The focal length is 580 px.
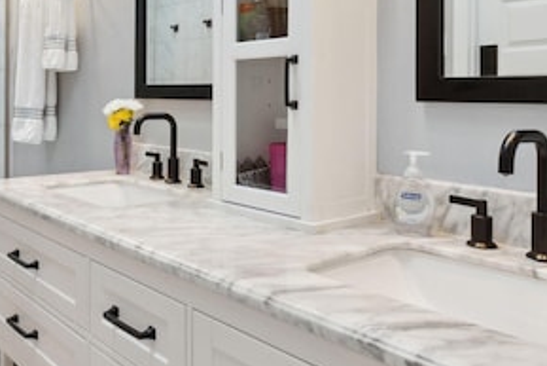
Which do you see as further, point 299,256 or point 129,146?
point 129,146

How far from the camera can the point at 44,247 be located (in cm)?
134

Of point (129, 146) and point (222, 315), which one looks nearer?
point (222, 315)

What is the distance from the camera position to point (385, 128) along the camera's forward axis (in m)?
1.38

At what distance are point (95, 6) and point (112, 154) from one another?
626mm

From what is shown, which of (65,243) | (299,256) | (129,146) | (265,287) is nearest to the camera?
(265,287)

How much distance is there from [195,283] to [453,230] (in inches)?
23.1

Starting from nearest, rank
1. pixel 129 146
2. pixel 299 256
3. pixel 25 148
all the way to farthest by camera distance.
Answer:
1. pixel 299 256
2. pixel 129 146
3. pixel 25 148

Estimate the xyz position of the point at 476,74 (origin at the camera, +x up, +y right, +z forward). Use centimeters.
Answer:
(22, 39, 123)

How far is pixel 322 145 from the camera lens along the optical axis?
1.25 meters

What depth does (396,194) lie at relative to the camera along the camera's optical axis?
136 cm

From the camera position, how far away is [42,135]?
2.41 meters

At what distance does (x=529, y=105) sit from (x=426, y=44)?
0.75 ft

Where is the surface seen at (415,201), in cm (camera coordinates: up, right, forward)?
(-3, 27, 124)

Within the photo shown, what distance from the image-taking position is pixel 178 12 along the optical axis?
1.85 m

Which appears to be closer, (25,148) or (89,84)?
(89,84)

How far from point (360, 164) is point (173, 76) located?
2.70ft

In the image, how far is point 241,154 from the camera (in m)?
1.40

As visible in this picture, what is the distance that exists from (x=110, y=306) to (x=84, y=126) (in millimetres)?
1393

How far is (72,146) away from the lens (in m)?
2.43

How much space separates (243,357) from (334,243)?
0.35 metres

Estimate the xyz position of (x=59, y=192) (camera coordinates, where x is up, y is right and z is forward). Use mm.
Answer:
(-30, -636, 1656)

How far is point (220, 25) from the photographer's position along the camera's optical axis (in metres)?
1.40
